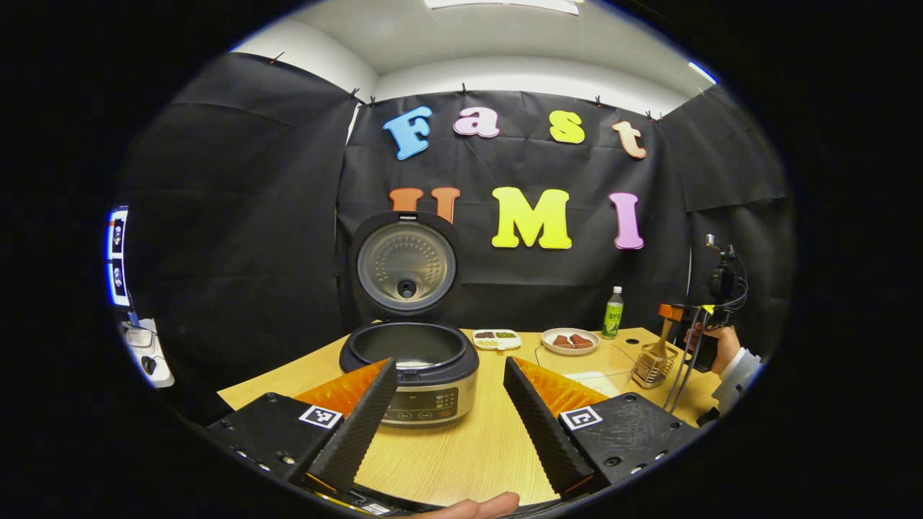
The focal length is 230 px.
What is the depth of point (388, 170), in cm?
99.6
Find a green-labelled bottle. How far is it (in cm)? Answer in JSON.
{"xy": [614, 307], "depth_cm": 65.1}
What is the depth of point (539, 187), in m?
0.895
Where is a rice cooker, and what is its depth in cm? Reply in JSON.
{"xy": [443, 377], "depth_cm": 27.0}
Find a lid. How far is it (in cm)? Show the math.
Location: (412, 235)
Edges: (354, 263), (456, 263)
Size in pixels = 456 - 354 = 102 px
Real size: about 19.2 cm
Distance from the camera = focal length * real size / size in pixels = 230 * 19.2 / 102 = 43.3 cm
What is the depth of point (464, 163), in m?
0.959
